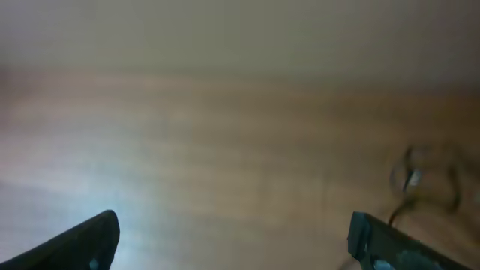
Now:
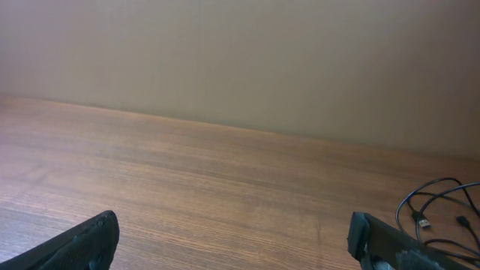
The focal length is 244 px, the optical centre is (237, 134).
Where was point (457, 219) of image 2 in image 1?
[446, 170]
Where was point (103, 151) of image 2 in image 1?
[140, 130]
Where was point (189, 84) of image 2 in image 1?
[199, 44]
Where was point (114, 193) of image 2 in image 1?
[162, 173]
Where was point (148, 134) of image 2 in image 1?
[172, 104]
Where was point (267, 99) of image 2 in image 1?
[279, 52]
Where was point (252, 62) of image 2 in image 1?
[261, 17]
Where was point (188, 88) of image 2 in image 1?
[199, 49]
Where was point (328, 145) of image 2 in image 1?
[341, 94]
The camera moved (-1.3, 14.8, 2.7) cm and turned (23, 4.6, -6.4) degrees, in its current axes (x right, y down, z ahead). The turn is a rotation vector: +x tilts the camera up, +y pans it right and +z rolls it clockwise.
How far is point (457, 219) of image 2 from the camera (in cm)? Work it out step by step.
Same point in image 1: (446, 170)
Lens distortion: small
Without the rotation = (446, 170) rotated by (-23, -4.6, 6.4) degrees = (435, 302)
Parallax in y = 302 - 219 = 83 px
Pixels from centre = 302 - 134 = 168 px
Depth = (focal length * move down - pixels from centre * move ahead) / parallax = (244 * 14.8 - 168 * 2.7) / 83 = (3611.2 - 453.6) / 83 = 3157.6 / 83 = 38.0 cm
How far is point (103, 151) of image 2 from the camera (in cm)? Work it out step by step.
Same point in image 1: (140, 130)
Lens distortion: small
Without the rotation = (140, 130) rotated by (-23, -4.6, 6.4) degrees = (104, 221)
Parallax in y = 221 - 151 = 70 px
Pixels from centre = 221 - 134 = 87 px
Depth = (focal length * move down - pixels from centre * move ahead) / parallax = (244 * 14.8 - 87 * 2.7) / 70 = (3611.2 - 234.9) / 70 = 3376.3 / 70 = 48.2 cm
